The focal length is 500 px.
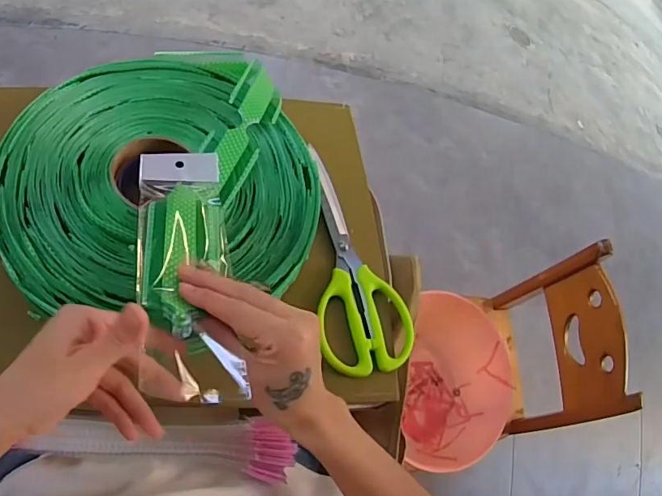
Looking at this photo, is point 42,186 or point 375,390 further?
point 375,390

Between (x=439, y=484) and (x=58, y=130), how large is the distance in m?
1.01

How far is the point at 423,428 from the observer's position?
70.1 centimetres

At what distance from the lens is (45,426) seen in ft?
0.79

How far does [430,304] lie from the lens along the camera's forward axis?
0.75m

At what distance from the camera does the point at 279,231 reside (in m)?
0.43

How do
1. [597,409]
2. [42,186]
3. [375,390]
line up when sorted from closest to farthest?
[42,186] < [375,390] < [597,409]

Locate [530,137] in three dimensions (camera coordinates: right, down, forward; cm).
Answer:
(65.4, -33.4, 146.7)

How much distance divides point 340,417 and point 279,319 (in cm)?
9.6

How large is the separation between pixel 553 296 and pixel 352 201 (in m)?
0.41

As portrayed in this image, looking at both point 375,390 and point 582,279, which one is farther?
point 582,279

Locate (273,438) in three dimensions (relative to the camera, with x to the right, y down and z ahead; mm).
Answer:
(-42, 160, 398)

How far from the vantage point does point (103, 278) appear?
1.167 feet

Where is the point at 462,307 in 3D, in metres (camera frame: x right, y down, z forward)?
(0.205, 0.088, 0.741)

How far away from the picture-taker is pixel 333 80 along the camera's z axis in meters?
1.28

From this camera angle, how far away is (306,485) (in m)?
0.42

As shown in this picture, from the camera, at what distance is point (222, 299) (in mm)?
307

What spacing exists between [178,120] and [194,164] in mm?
56

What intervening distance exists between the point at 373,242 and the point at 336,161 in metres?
0.10

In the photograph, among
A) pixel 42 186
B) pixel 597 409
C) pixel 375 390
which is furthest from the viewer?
pixel 597 409

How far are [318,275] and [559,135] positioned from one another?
141.7 cm

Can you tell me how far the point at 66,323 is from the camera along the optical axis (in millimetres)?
257
